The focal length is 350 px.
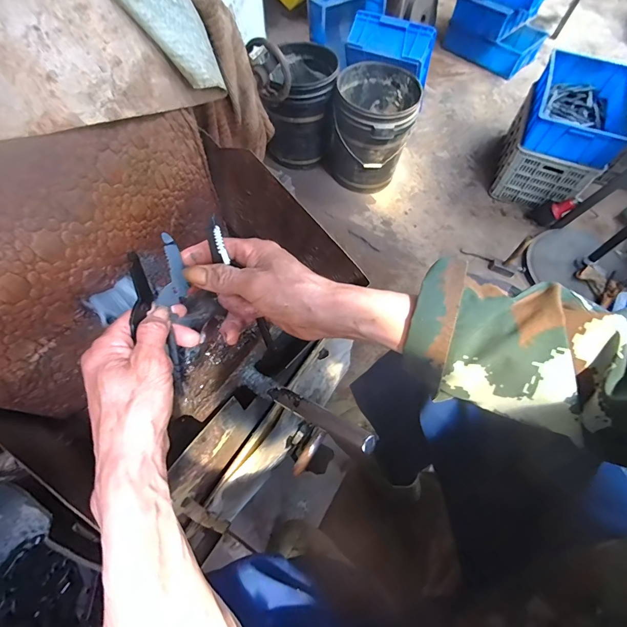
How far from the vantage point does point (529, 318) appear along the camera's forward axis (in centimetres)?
26.8

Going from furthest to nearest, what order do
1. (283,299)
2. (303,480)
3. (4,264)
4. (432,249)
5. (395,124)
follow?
1. (432,249)
2. (395,124)
3. (303,480)
4. (4,264)
5. (283,299)

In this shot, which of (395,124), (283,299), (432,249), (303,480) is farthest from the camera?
(432,249)

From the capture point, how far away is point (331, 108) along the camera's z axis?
156.6cm

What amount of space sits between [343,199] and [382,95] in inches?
19.98

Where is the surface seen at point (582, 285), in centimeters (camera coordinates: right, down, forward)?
(114.9, -11.9, 148.1)

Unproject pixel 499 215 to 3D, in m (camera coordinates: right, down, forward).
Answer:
(0.927, -0.490, 1.733)

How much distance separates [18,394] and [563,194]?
6.665 ft

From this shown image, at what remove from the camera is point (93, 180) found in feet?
1.262

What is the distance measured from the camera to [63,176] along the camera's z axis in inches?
14.18

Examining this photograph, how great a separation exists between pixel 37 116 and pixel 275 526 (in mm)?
1168

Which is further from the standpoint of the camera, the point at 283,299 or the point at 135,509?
the point at 283,299

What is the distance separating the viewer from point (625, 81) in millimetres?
1530

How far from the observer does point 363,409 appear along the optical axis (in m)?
0.624

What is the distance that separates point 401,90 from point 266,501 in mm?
1788

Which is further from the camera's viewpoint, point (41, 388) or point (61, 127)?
point (41, 388)

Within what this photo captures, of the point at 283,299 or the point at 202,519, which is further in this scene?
the point at 202,519

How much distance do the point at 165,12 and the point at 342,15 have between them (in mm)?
1865

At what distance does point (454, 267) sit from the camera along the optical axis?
29.1 cm

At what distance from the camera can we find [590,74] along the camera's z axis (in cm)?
161.6

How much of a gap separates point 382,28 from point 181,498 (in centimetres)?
189.4

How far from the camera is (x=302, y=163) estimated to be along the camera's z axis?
5.909 feet

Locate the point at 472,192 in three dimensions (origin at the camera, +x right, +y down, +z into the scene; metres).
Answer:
(0.835, -0.633, 1.821)
